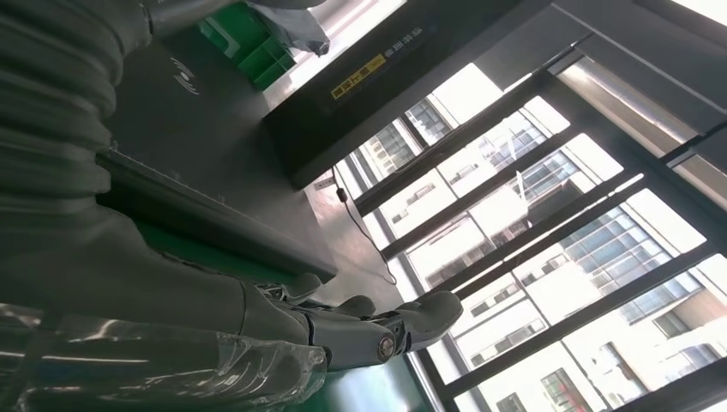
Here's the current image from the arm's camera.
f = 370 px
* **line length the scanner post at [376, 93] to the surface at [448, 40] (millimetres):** 119
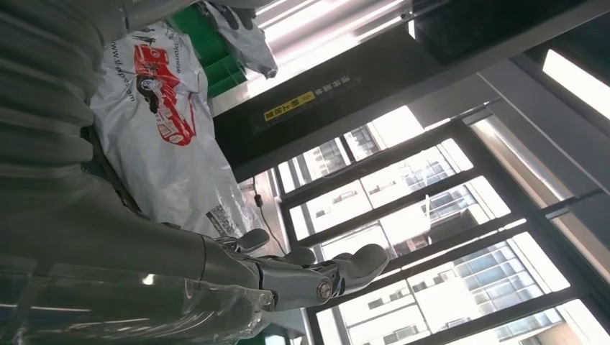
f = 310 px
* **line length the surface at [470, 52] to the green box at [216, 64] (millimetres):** 513
